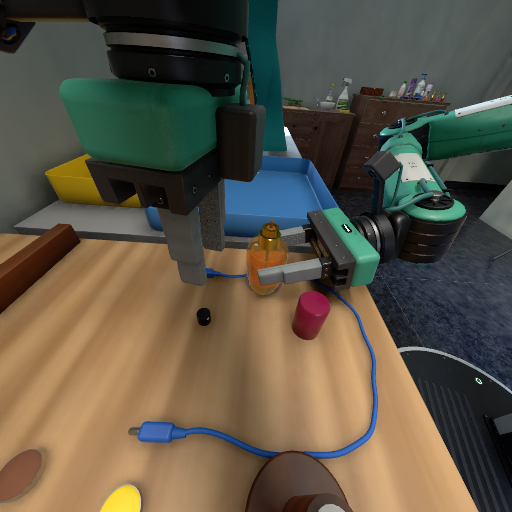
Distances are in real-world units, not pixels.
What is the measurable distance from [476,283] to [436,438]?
1.922 metres

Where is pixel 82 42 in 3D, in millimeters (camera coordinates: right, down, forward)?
(-423, -520, 509)

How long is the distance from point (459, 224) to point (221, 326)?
0.292m

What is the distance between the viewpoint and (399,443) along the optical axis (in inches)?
6.93

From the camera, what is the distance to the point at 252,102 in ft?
3.565

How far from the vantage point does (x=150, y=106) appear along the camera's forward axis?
7.2 centimetres

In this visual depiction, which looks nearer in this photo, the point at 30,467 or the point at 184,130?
the point at 184,130

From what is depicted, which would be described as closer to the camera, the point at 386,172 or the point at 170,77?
the point at 170,77

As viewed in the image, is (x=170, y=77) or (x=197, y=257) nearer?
(x=170, y=77)

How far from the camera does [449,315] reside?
1.253m

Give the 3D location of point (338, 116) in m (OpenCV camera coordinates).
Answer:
(0.835, -1.412, 2.113)

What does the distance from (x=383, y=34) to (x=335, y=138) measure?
38.91 inches

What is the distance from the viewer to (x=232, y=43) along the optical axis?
0.096 metres

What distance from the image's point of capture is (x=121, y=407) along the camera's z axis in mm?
183

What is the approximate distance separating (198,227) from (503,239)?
3.008 metres

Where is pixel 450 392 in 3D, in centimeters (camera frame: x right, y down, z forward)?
(63.2, 44.3, 67.8)

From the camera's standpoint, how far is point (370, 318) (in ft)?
0.885

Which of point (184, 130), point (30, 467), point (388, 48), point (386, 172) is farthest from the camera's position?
point (388, 48)

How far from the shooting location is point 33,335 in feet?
0.739

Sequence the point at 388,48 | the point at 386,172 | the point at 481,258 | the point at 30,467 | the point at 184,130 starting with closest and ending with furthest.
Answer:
the point at 184,130
the point at 30,467
the point at 386,172
the point at 481,258
the point at 388,48

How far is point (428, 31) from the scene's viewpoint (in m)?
2.006

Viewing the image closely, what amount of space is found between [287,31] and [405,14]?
1.089m

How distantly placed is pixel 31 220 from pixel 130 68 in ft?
1.543
